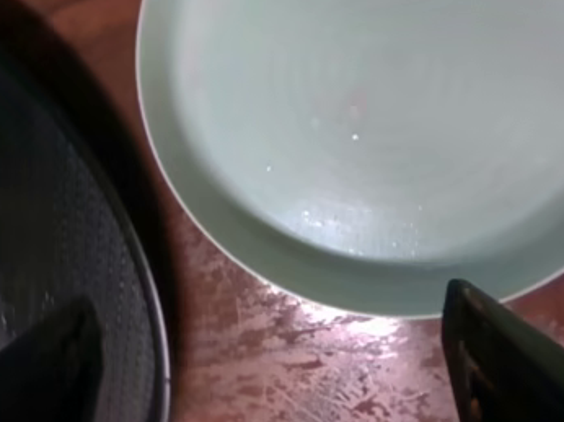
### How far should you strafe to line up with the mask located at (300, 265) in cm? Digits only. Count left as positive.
mask not visible

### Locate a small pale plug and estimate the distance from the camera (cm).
small pale plug not visible

